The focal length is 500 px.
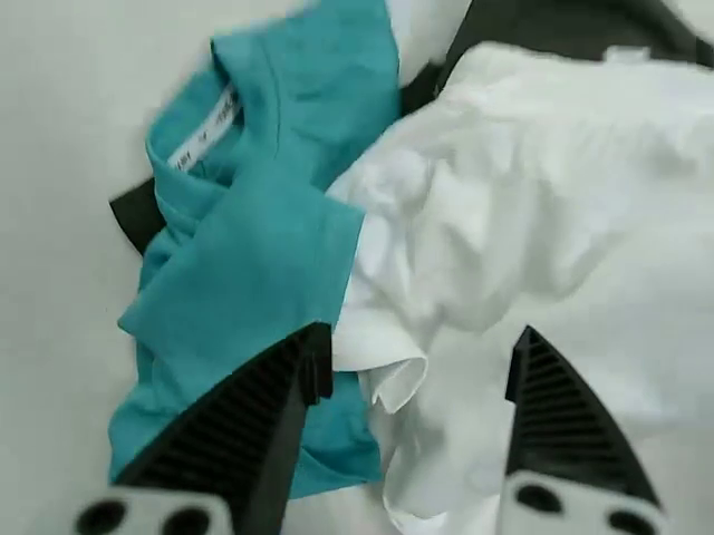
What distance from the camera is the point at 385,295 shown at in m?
0.253

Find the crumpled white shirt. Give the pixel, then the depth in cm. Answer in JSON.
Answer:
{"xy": [536, 223], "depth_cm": 24.3}

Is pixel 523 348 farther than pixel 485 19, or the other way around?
pixel 485 19

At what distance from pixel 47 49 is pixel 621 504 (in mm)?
331

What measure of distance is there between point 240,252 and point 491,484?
167mm

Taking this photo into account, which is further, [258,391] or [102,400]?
[102,400]

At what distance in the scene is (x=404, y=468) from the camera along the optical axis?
260 mm

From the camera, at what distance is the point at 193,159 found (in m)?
0.268

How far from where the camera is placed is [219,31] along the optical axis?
26.2 cm

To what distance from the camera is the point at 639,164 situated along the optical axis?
0.237m

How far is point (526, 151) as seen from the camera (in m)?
0.239

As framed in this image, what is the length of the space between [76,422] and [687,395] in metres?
0.325

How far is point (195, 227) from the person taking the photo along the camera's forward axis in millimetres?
254

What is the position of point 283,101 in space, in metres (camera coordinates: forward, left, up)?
(0.255, 0.037, 0.084)

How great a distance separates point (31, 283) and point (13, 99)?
104 millimetres

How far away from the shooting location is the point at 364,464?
0.863 ft

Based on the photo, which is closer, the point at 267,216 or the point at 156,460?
the point at 156,460

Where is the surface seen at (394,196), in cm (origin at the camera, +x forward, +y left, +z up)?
(25.3, -1.9, 3.5)
